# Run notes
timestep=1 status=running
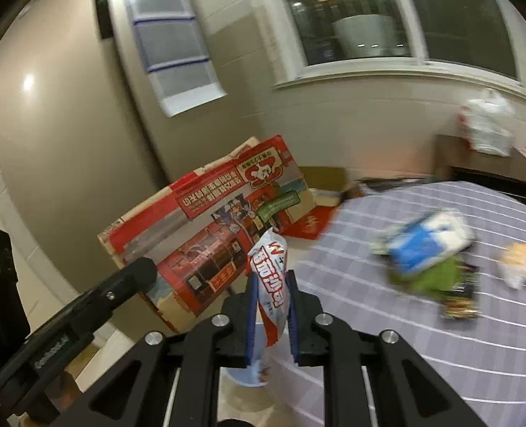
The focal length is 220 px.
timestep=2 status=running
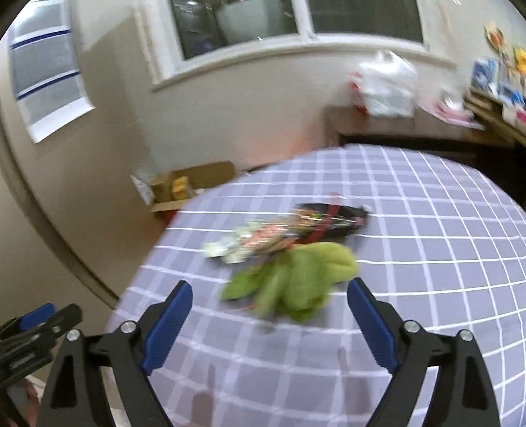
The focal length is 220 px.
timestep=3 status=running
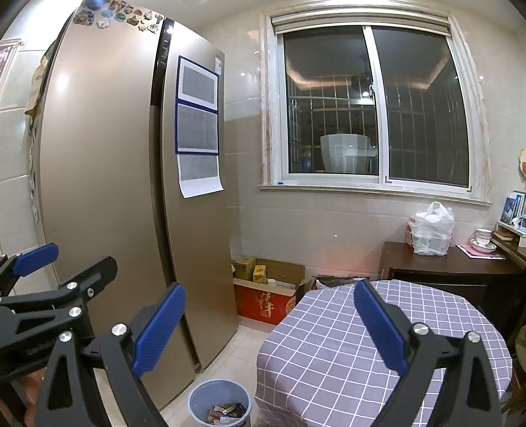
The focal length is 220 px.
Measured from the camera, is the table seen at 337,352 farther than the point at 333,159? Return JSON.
{"answer": false}
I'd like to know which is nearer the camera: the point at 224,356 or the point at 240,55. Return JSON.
{"answer": "point at 224,356"}
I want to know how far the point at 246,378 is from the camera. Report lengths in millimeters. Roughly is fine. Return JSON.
{"answer_mm": 919}
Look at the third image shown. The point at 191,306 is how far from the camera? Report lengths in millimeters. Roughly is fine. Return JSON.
{"answer_mm": 906}
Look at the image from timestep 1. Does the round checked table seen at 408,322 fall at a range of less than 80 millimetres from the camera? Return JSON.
{"answer": false}
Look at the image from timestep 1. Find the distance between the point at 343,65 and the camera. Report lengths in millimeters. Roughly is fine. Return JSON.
{"answer_mm": 921}
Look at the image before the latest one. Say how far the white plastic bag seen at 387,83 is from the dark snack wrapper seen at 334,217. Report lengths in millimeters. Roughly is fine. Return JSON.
{"answer_mm": 750}
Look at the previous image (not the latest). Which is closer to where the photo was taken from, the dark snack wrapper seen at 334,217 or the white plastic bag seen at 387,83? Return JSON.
{"answer": "dark snack wrapper"}
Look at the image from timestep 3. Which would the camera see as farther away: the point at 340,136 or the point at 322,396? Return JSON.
{"answer": "point at 340,136"}
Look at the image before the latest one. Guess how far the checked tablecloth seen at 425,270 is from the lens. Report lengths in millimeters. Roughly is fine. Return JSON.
{"answer_mm": 150}
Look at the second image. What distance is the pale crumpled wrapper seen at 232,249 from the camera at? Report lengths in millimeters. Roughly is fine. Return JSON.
{"answer_mm": 215}
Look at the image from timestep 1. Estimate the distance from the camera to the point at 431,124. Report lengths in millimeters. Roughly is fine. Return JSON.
{"answer_mm": 736}
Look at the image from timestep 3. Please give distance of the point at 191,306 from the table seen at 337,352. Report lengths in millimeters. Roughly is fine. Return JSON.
{"answer_mm": 759}
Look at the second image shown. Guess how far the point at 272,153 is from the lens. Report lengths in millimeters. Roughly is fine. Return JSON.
{"answer_mm": 1095}
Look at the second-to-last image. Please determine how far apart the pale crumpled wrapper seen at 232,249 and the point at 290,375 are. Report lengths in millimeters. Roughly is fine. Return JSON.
{"answer_mm": 133}
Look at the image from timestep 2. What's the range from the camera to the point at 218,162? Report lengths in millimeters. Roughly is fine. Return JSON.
{"answer_mm": 1156}
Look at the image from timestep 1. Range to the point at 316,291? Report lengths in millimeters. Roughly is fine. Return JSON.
{"answer_mm": 249}
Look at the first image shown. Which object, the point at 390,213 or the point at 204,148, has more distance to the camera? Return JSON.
{"answer": "point at 204,148"}
